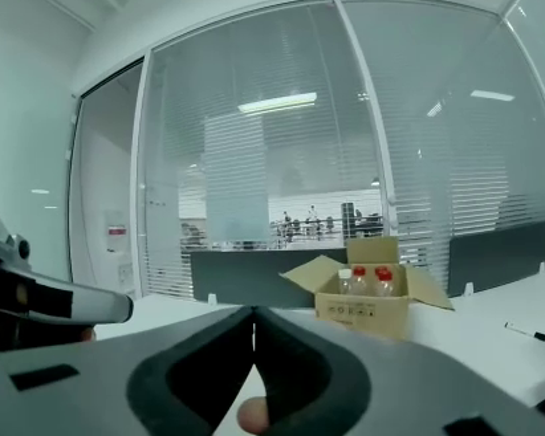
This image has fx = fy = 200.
The spot at <162, 115> further away than the spot at <249, 390>? Format: JSON
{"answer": true}

For this image, determine the depth of the spot at <279, 163>. Use m. Format: JSON
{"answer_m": 0.868}

I'd like the distance from the camera to the spot at <131, 227>. Use m. Format: JSON
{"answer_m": 0.970}

What's the camera depth reading for the spot at <265, 151>? Use m. Format: JSON
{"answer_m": 0.878}

In this picture, how far from the camera is the spot at <206, 191>? Use m. Format: JSON
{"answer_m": 0.935}

What is the Euclidean distance between the spot at <206, 191> and the spot at <162, 115>? Use m. Format: JSON
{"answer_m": 0.564}

Distance between the spot at <249, 390> and the spot at <279, 163> please
Use m. Format: JSON
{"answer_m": 0.806}

